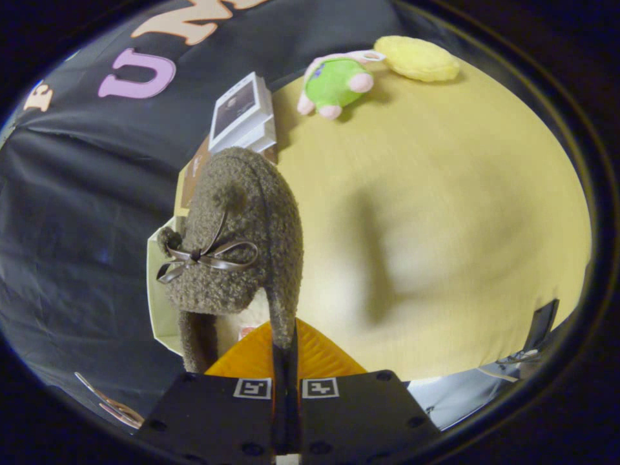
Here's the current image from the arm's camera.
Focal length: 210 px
table (x, y): [451, 213]
nearest pick (pixel [150, 346], the storage box seen at [161, 304]): the storage box seen at [161, 304]
camera-to-pixel [283, 100] distance: 19 inches
pixel [309, 90] to pixel [309, 350] dist: 17 inches
